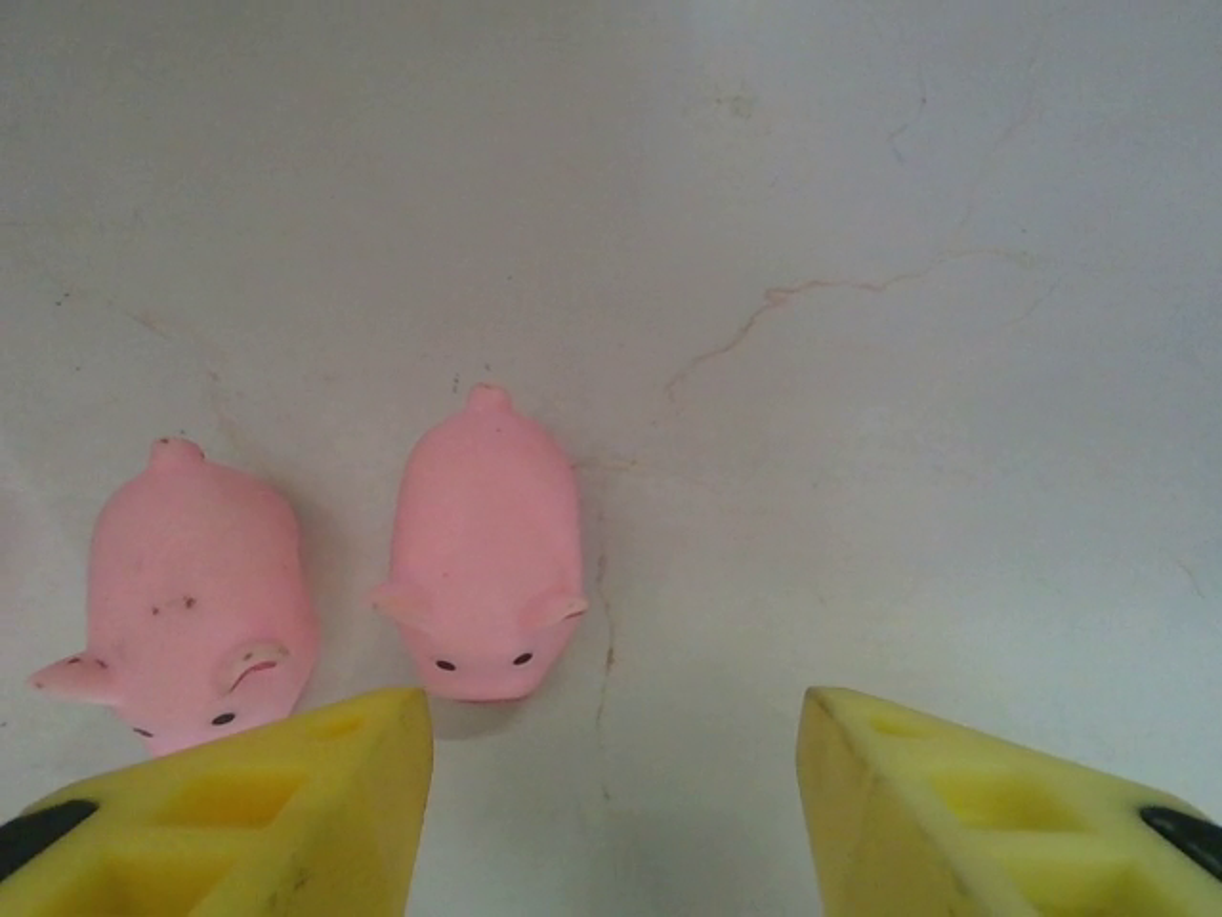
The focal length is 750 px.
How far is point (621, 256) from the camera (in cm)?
14.7
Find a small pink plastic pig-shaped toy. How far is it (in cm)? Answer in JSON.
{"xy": [201, 648], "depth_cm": 10.7}
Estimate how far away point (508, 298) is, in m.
0.145
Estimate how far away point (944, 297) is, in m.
0.149
